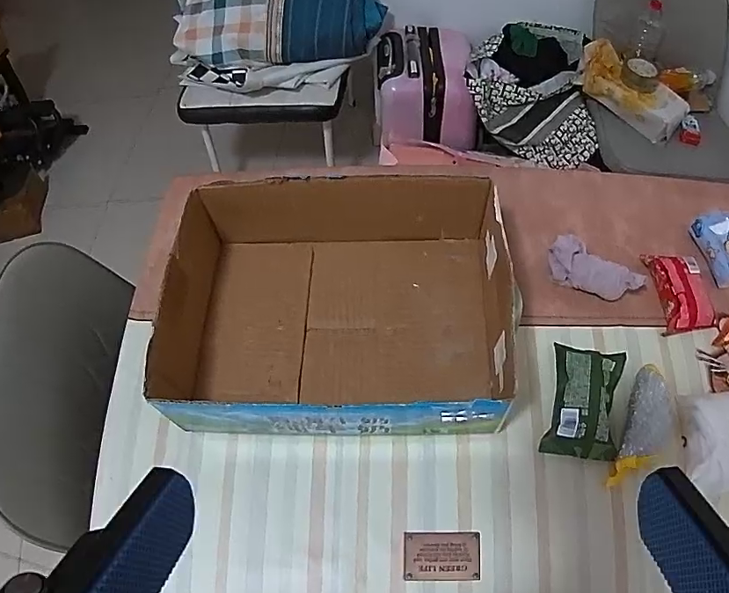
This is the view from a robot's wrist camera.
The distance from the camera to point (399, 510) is 492 mm.
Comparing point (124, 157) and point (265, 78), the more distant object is point (124, 157).
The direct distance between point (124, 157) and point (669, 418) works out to 1857 mm.
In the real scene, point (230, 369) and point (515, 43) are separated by 1093 mm, point to point.
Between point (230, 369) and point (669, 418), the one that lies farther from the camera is point (230, 369).
